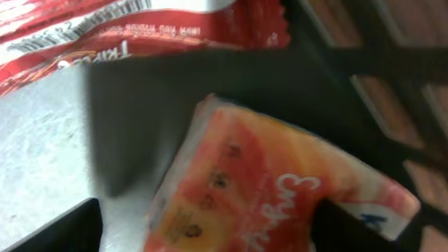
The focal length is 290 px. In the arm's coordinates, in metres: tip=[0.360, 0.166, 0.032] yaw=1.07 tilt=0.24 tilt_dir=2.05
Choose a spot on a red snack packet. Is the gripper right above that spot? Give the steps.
Red snack packet: at (79, 6)
Where the gripper would land: (202, 215)
Offset right in the image ≈ -0.031 m
Offset up in the image ≈ 0.064 m
Image right, in the arm's axes = (cos(yaw), sin(yaw)) = (cos(1.07), sin(1.07)) = (0.480, 0.877)
Image up, in the arm's axes = (-sin(yaw), cos(yaw)) = (-0.877, 0.480)
Move = offset right × image right + offset up × image up = -0.031 × (0.480, 0.877) + 0.064 × (-0.877, 0.480) = (-0.071, 0.004) m
Goal = tip + move = (0.360, 0.166) + (-0.071, 0.004) = (0.289, 0.170) m
Distance to move = √((-0.071)² + 0.004²) = 0.071 m
Lined up (within 0.02 m)? 0.071 ≥ 0.02, so no
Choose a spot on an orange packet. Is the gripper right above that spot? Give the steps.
Orange packet: at (266, 185)
Where the gripper would land: (202, 215)
Offset right in the image ≈ 0.016 m
Offset up in the image ≈ 0.016 m
Image right, in the arm's axes = (cos(yaw), sin(yaw)) = (cos(1.07), sin(1.07)) = (0.480, 0.877)
Image up, in the arm's axes = (-sin(yaw), cos(yaw)) = (-0.877, 0.480)
Move = offset right × image right + offset up × image up = 0.016 × (0.480, 0.877) + 0.016 × (-0.877, 0.480) = (-0.006, 0.022) m
Goal = tip + move = (0.360, 0.166) + (-0.006, 0.022) = (0.354, 0.188) m
Distance to move = √((-0.006)² + 0.022²) = 0.023 m
Lined up (within 0.02 m)? 0.023 ≥ 0.02, so no
